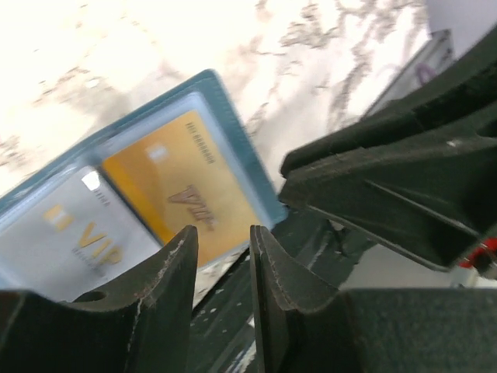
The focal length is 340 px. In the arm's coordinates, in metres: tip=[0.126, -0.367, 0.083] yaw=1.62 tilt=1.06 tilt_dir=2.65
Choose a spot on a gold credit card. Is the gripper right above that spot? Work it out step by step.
Gold credit card: at (171, 174)
Spot straight below the gripper: (164, 222)
Error right in the picture ≈ -0.002 m
Error up in the picture ≈ 0.027 m
Picture right, in the arm's axes = (cos(yaw), sin(yaw)) = (cos(1.62), sin(1.62)) = (-0.049, 0.999)
Picture up, in the arm's axes = (-sin(yaw), cos(yaw)) = (-0.999, -0.049)
Move = error right × picture right + error up × picture up = -0.002 × (-0.049, 0.999) + 0.027 × (-0.999, -0.049) = (-0.027, -0.003) m
New position = tip + move = (0.126, -0.367) + (-0.027, -0.003) = (0.099, -0.370) m
Distance to move = √((-0.027)² + (-0.003)²) = 0.027 m
Lined up (within 0.02 m)? 0.027 ≥ 0.02, so no
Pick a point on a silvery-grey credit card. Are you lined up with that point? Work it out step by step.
Silvery-grey credit card: at (70, 242)
Spot straight below the gripper: (164, 222)
Error right in the picture ≈ -0.046 m
Error up in the picture ≈ -0.006 m
Picture right, in the arm's axes = (cos(yaw), sin(yaw)) = (cos(1.62), sin(1.62)) = (-0.049, 0.999)
Picture up, in the arm's axes = (-sin(yaw), cos(yaw)) = (-0.999, -0.049)
Move = error right × picture right + error up × picture up = -0.046 × (-0.049, 0.999) + (-0.006) × (-0.999, -0.049) = (0.008, -0.046) m
New position = tip + move = (0.126, -0.367) + (0.008, -0.046) = (0.134, -0.413) m
Distance to move = √(0.008² + (-0.046)²) = 0.047 m
Lined up (within 0.02 m)? 0.047 ≥ 0.02, so no
